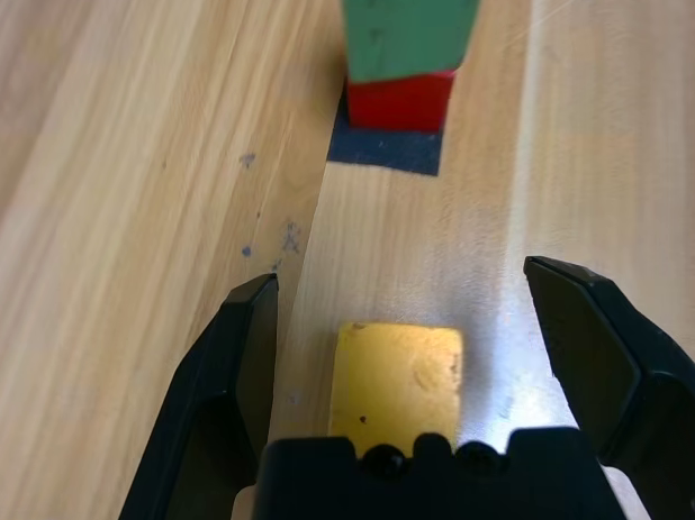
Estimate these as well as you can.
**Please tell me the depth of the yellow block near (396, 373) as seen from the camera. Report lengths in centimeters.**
About 13.6 cm.

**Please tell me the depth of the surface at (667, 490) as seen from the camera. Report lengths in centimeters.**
About 7.2 cm.

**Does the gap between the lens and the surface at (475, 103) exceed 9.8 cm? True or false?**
True.

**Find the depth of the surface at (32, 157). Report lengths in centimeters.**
About 19.7 cm.

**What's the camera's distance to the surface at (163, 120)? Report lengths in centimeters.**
About 20.1 cm.

